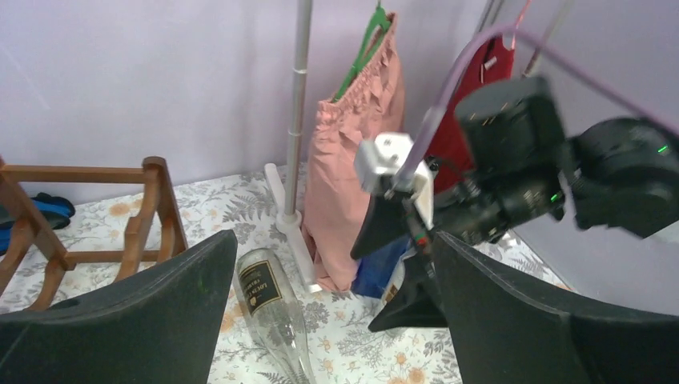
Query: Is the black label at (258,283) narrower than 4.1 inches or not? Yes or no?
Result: Yes
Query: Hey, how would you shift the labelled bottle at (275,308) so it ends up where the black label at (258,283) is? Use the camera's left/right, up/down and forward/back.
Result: Left 1.1 inches, then up 1.8 inches, then back 0.2 inches
